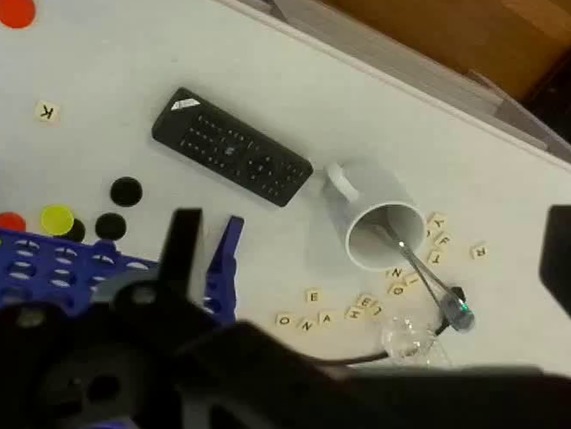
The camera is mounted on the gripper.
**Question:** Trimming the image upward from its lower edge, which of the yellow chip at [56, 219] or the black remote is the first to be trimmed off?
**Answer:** the yellow chip

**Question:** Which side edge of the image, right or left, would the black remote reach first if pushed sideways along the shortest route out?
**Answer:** left

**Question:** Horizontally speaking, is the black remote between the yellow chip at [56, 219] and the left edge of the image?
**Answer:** no

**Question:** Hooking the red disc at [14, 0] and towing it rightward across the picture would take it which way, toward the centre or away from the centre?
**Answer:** toward the centre

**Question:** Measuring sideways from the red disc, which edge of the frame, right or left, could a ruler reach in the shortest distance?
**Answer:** left

